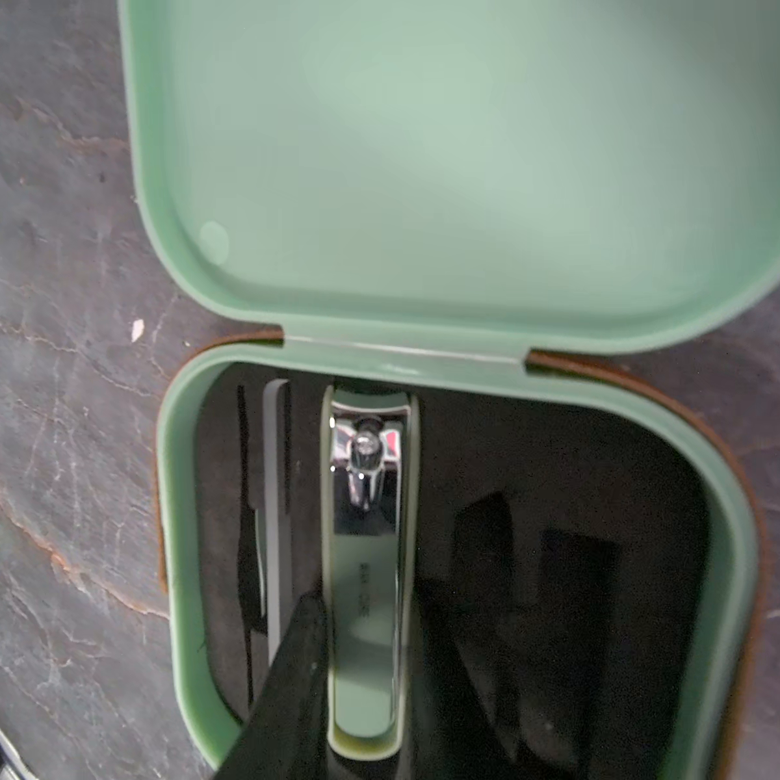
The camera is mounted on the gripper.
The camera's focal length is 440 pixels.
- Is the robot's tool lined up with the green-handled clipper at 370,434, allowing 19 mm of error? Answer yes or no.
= no
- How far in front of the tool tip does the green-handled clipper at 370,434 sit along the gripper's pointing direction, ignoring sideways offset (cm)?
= 0.5
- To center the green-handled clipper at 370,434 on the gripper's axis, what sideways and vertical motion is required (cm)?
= left 0.1, then up 4.3
